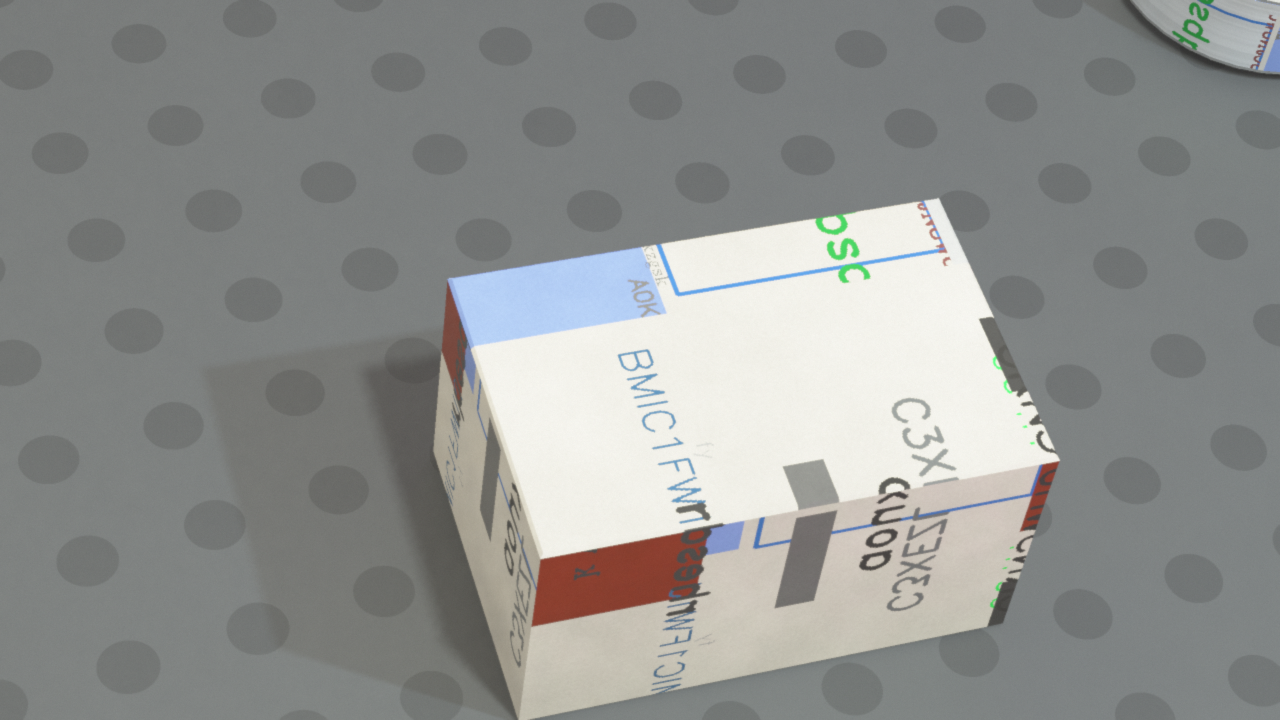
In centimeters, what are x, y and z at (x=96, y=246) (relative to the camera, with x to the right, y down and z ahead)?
(-13.8, -2.9, 78.5)

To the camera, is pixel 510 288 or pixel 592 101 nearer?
pixel 510 288

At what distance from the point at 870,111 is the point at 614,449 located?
0.20m

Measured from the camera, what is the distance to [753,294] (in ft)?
2.33

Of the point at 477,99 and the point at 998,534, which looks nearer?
the point at 998,534

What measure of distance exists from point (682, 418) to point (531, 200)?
0.14m

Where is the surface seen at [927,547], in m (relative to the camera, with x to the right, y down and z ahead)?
(0.065, 0.043, 0.702)

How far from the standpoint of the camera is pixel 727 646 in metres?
0.71

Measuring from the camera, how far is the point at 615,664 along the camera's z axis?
702 mm

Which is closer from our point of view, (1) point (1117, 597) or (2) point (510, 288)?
(2) point (510, 288)

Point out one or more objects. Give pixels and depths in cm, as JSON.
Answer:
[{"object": "box", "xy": [734, 454], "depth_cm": 68.0}]

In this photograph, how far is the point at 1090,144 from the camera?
84.2 centimetres

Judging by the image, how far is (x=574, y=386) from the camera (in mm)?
687

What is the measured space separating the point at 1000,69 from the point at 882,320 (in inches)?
6.72

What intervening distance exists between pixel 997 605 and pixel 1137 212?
14.5 cm

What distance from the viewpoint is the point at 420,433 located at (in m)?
0.76

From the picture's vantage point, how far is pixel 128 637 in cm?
71.4

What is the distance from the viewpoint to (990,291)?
2.643ft
